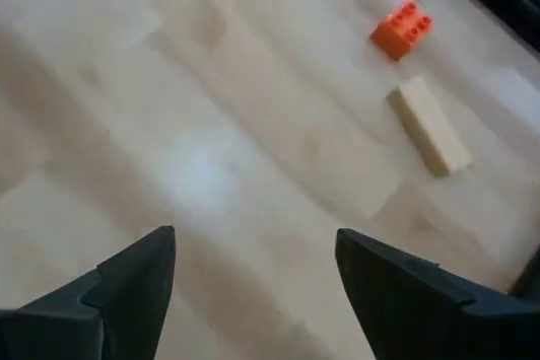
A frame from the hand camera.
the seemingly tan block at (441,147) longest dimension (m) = 0.077
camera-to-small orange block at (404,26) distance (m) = 0.260
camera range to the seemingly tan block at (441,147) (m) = 0.244
